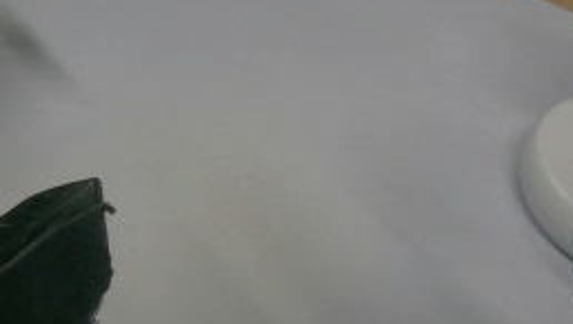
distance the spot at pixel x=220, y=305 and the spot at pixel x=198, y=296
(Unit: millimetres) approx. 11 mm
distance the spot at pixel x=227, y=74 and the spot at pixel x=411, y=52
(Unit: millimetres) approx. 131 mm
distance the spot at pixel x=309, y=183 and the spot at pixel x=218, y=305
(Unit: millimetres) approx. 82 mm
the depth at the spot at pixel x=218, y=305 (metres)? approx. 0.209 m
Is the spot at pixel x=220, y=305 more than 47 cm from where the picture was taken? no
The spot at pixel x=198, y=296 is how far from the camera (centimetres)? approx. 21.2 cm
